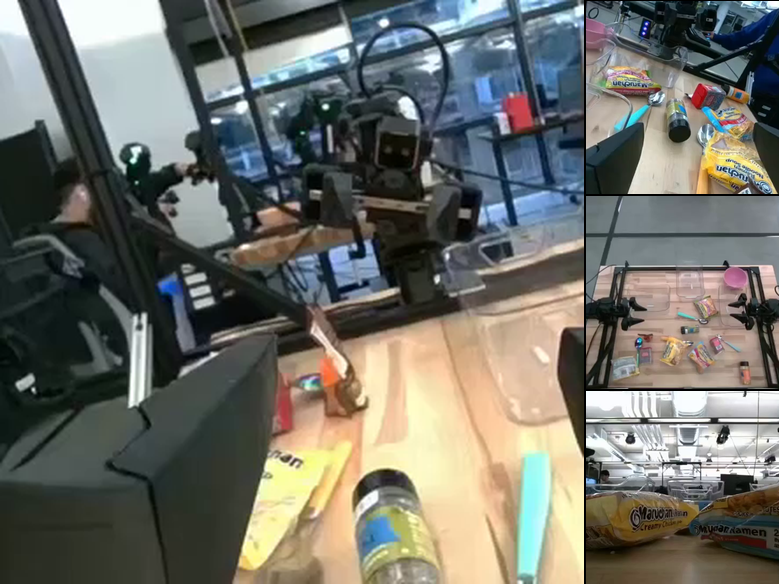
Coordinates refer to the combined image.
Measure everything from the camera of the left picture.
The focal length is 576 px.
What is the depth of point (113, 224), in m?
0.726
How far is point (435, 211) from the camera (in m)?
0.560
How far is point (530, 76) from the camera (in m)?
4.434
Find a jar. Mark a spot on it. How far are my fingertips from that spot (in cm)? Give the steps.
Where the fingertips would meet: pixel (432, 362), depth: about 10.9 cm
Jar: pixel (389, 523), depth: about 32.7 cm
Forward = object depth - fingertip depth = 32.7 - 10.9 = 21.8 cm
Right of the fingertips: about -0.3 cm
Down from the fingertips: about 12.9 cm
Straight-line distance = sqrt(forward^2 + right^2 + down^2) = sqrt(21.8^2 + (-0.3)^2 + 12.9^2) = 25.3 cm
